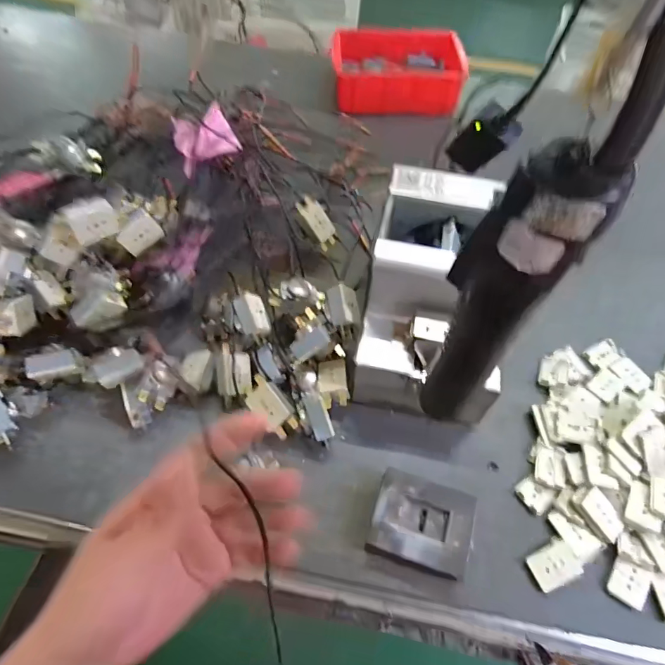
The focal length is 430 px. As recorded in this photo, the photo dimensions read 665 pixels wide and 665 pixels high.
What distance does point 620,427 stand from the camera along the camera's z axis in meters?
0.378

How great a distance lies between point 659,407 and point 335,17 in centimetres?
203.4

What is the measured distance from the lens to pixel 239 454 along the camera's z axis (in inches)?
14.66

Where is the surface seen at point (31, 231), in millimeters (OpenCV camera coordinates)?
(-285, -96, 427)

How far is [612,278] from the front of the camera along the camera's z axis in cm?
51.2

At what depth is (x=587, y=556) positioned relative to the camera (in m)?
0.338

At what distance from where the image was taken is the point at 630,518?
347 mm

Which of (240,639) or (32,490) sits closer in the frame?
(240,639)

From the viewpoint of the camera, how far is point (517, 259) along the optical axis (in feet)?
0.538

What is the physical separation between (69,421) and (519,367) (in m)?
0.445

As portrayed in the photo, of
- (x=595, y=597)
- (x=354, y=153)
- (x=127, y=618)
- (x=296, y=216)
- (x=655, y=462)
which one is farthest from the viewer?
(x=354, y=153)

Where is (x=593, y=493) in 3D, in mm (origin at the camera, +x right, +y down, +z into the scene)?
(225, 139, 357)

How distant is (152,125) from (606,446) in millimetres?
634

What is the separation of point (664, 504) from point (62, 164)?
64.6 cm

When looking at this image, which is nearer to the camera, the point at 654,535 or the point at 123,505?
the point at 123,505

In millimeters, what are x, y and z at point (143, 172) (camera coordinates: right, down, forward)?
(-242, -205, 574)

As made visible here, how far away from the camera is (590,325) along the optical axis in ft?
1.546

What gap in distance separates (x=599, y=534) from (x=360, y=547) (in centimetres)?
19.9

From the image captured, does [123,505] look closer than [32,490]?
Yes

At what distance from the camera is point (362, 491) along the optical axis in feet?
1.242

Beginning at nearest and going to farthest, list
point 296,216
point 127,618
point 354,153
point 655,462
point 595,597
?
1. point 127,618
2. point 595,597
3. point 655,462
4. point 296,216
5. point 354,153

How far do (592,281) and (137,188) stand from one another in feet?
1.902

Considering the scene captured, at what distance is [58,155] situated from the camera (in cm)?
45.1
